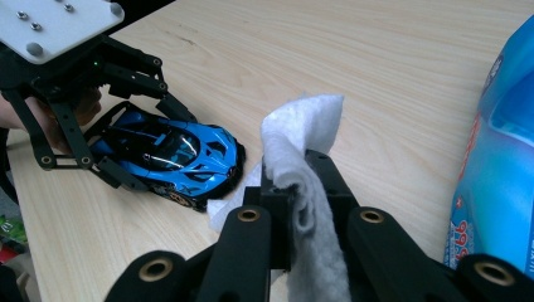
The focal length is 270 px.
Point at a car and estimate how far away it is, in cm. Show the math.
Location: (184, 156)
Endpoints: (149, 189), (177, 121)
Apparent span = sqrt((177 - 149)^2 + (189 - 121)^2) = 74 px
Physical span ≈ 6.3 cm
Distance from the camera = focal length * physical span / apparent span = 270 * 6.3 / 74 = 23.0 cm
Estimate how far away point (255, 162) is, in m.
0.228
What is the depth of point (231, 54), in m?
0.354
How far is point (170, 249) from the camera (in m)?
0.192
